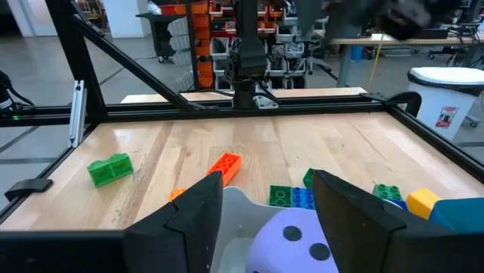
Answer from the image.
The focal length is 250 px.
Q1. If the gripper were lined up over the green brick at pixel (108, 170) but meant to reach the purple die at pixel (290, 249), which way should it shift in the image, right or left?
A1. right

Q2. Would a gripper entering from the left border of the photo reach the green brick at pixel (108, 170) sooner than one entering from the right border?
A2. yes

